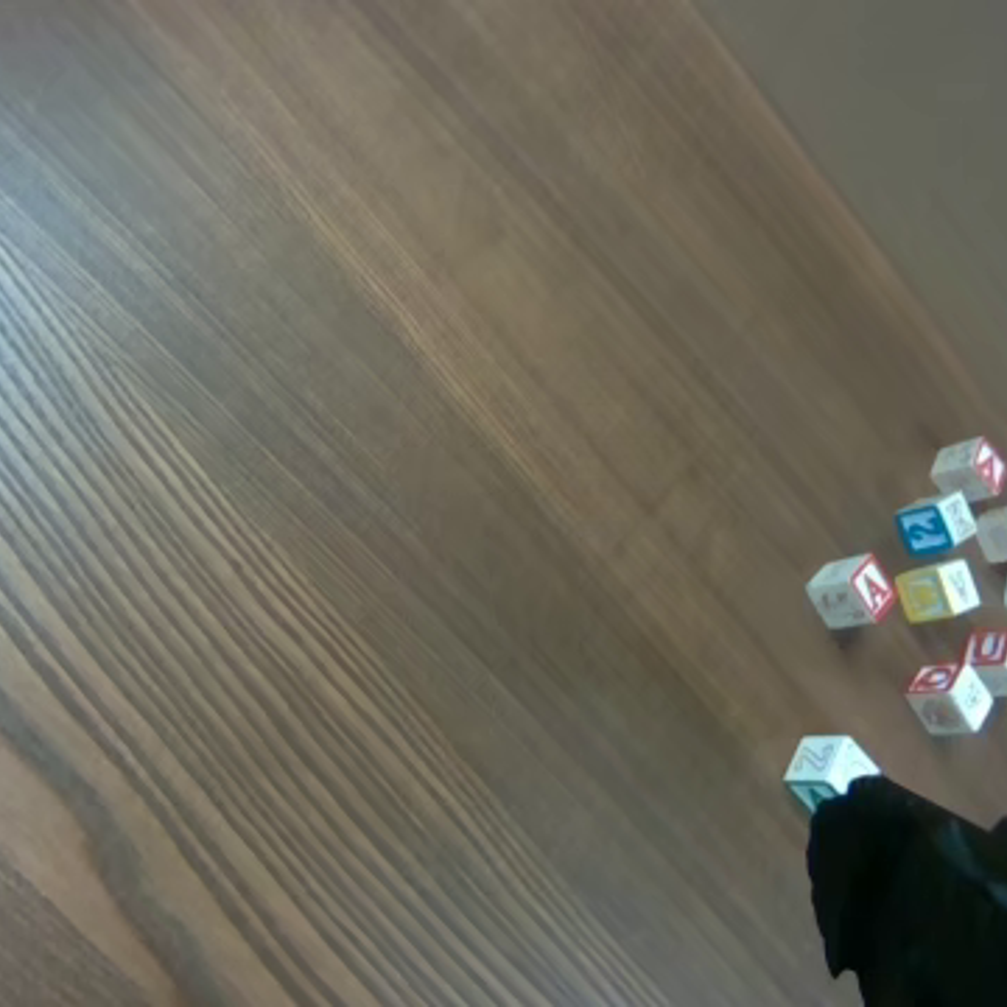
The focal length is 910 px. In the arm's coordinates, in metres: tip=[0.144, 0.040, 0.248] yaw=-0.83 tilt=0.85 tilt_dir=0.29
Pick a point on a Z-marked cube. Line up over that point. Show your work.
Z-marked cube: at (832, 765)
Going straight down, the gripper lands at: (70, 787)
Gap right in the picture ≈ 0.372 m
Gap up in the picture ≈ 0.012 m
Picture right, in the arm's axes = (cos(yaw), sin(yaw)) = (cos(-0.83), sin(-0.83)) = (0.675, -0.738)
Picture up, in the arm's axes = (-sin(yaw), cos(yaw)) = (0.738, 0.675)
Move = gap right · picture right + gap up · picture up = 0.372 · (0.675, -0.738) + 0.012 · (0.738, 0.675) = (0.260, -0.266) m
Goal = tip + move = (0.144, 0.040) + (0.260, -0.266) = (0.404, -0.226) m
Length of the move = √(0.260² + (-0.266)²) = 0.372 m
Lined up already (within 0.02 m)? 0.372 ≥ 0.02, so no
